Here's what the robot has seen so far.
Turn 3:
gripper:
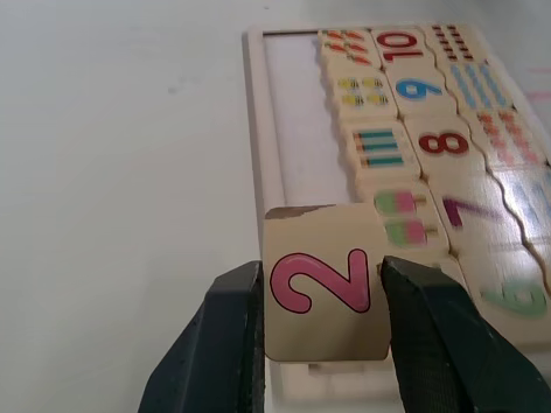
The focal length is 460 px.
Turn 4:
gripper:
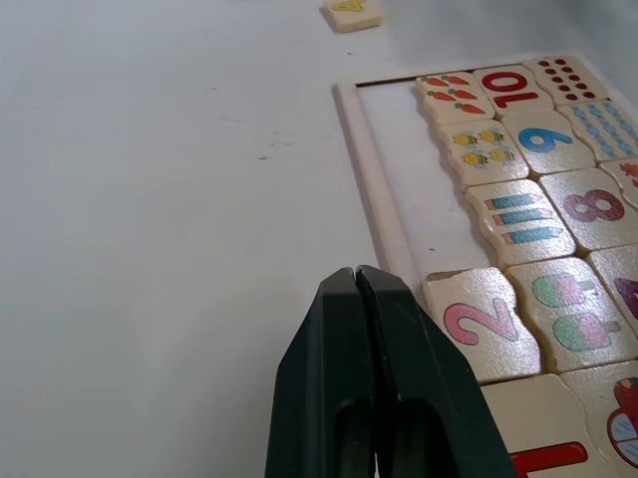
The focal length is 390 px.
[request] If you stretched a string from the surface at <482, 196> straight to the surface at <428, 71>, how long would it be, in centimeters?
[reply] 9 cm.
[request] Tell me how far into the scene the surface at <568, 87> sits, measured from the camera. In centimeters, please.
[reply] 19 cm.
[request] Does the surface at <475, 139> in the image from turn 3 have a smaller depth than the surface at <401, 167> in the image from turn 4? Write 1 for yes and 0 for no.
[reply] 0
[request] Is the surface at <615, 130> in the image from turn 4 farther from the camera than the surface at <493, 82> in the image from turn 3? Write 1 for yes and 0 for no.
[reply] 0
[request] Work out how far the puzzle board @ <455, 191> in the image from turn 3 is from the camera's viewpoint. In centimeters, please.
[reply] 18 cm.
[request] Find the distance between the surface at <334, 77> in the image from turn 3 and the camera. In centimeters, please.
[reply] 23 cm.
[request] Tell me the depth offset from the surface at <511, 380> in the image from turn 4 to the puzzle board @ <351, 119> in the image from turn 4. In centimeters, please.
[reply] 7 cm.
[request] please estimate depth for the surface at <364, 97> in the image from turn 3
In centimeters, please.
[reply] 22 cm.
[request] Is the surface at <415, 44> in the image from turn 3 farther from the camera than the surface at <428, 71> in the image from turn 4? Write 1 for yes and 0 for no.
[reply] 1
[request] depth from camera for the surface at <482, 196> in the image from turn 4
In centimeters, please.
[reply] 15 cm.
